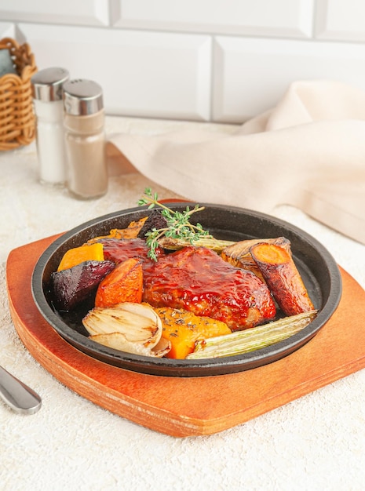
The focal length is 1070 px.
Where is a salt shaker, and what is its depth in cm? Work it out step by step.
Pixel: (85, 139)
Endpoints: (82, 79), (88, 198)
Apparent size = √((88 − 82)² + (198 − 79)²) = 119 px
Real size ≈ 10.2 cm
Depth = focal length × real size ÷ apparent size = 1070 × 10.2 ÷ 119 = 91.7 cm
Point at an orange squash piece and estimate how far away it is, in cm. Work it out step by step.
Pixel: (187, 329)
Endpoints: (162, 329), (231, 331)
Apparent size = √((231 − 162)² + (331 − 329)²) = 69 px
Real size ≈ 4.4 cm
Depth = focal length × real size ÷ apparent size = 1070 × 4.4 ÷ 69 = 68.2 cm
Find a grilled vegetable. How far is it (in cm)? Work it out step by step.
Pixel: (252, 338)
Endpoints: (186, 357), (315, 316)
Apparent size = √((315 − 186)² + (357 − 316)²) = 135 px
Real size ≈ 8.8 cm
Depth = focal length × real size ÷ apparent size = 1070 × 8.8 ÷ 135 = 69.7 cm
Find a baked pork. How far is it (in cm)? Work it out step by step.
Pixel: (207, 289)
Endpoints: (144, 268), (275, 307)
Apparent size = √((275 − 144)² + (307 − 268)²) = 137 px
Real size ≈ 9.1 cm
Depth = focal length × real size ÷ apparent size = 1070 × 9.1 ÷ 137 = 71.1 cm
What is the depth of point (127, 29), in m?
1.061
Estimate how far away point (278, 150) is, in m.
0.901
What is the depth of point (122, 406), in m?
0.670
